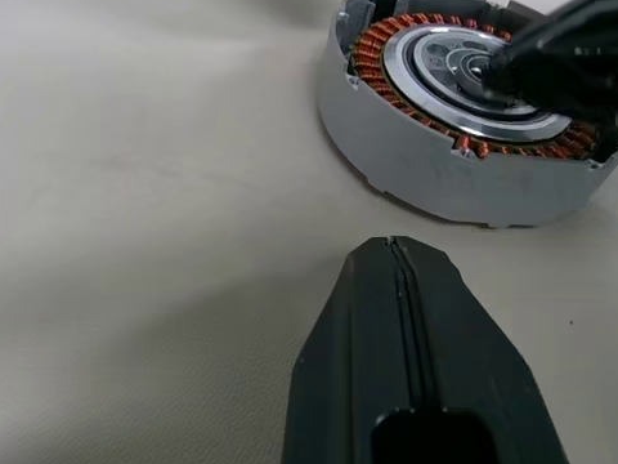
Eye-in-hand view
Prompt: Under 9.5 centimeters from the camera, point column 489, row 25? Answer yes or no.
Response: no

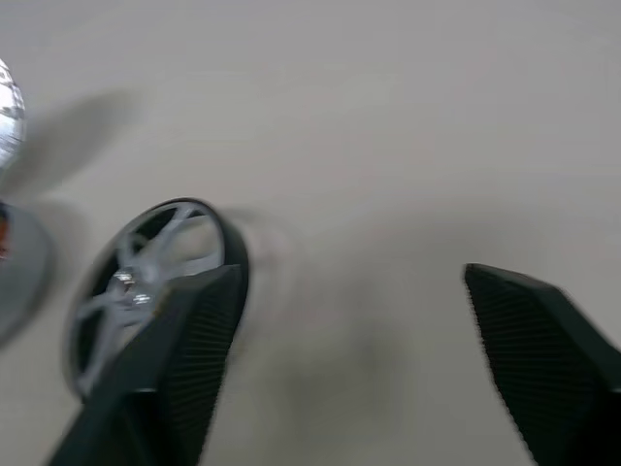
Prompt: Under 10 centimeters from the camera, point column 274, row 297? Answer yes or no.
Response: no

